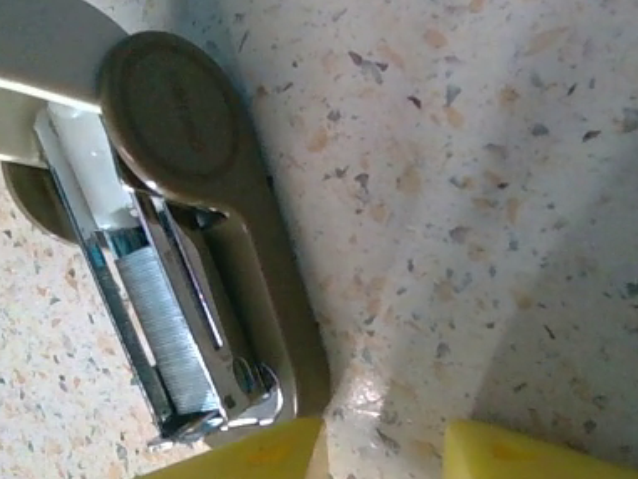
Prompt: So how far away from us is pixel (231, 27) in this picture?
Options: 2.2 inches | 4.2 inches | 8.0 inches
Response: 4.2 inches

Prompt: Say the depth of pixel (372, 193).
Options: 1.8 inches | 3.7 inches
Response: 3.7 inches

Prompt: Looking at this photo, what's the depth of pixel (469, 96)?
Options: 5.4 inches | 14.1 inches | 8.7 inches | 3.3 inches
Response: 3.3 inches

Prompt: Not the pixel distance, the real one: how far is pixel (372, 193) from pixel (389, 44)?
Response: 0.8 inches

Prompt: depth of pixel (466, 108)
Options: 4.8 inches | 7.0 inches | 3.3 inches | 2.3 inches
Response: 3.3 inches

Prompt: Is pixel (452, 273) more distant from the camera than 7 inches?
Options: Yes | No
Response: No

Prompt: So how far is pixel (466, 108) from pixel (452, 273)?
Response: 0.9 inches

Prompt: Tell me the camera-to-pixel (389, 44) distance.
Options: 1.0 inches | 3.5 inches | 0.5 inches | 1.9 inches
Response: 3.5 inches

